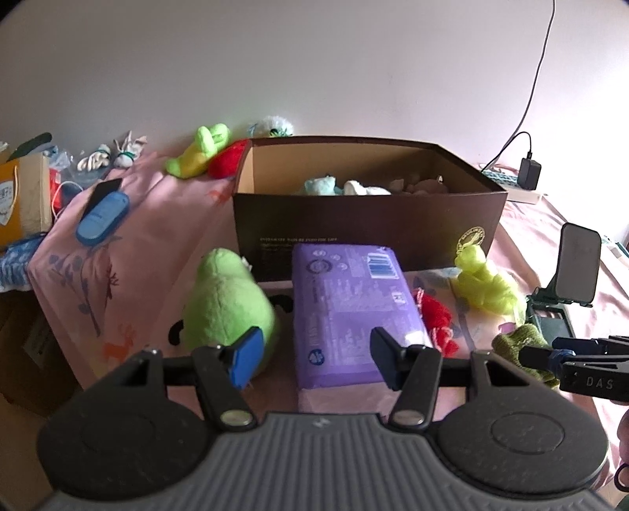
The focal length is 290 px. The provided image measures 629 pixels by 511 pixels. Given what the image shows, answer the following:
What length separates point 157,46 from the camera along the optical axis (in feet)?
1.711

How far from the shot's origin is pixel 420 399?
0.067 meters

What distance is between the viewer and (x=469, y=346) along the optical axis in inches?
10.32

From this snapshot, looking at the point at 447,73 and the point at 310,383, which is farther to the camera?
the point at 447,73

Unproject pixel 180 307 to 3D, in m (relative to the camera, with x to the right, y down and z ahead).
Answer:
(-0.159, 0.050, 0.293)

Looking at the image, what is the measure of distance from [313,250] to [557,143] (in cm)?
95.6

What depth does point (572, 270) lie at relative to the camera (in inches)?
9.28

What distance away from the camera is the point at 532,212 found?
52.3 centimetres

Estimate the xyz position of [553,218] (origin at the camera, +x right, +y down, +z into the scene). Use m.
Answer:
(0.520, -0.097, 0.508)

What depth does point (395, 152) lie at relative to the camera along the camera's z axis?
0.467 metres

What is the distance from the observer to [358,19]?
1.712 ft

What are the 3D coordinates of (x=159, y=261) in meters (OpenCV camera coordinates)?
(-0.236, 0.001, 0.372)

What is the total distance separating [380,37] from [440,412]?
0.755 meters

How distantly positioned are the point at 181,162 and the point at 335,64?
1.430 feet

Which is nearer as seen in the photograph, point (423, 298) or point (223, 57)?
point (423, 298)

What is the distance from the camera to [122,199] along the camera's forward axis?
47.0 cm

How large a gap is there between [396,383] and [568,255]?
0.911ft

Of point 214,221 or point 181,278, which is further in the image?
point 214,221

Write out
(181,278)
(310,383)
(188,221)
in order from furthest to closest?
(188,221) > (181,278) > (310,383)

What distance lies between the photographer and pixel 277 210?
0.879 feet

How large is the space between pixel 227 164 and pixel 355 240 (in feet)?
1.330

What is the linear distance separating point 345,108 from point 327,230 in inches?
20.69

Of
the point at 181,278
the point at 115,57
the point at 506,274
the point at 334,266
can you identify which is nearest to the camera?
the point at 334,266
